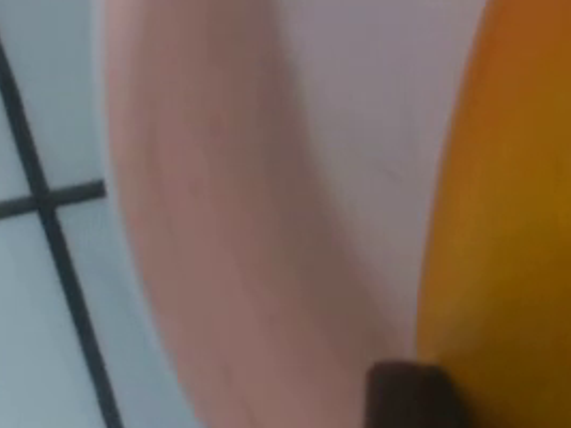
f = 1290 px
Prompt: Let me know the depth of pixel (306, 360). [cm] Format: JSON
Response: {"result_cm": 16.8}

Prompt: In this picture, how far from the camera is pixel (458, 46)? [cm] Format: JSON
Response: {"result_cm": 16.1}

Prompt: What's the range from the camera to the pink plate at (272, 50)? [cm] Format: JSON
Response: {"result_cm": 16.3}

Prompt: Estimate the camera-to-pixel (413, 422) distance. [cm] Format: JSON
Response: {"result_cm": 10.3}

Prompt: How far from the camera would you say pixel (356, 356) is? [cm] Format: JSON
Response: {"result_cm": 17.1}

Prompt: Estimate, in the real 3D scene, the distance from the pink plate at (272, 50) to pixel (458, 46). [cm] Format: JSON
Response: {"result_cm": 2.3}

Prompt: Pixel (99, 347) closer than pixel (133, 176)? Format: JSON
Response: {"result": false}

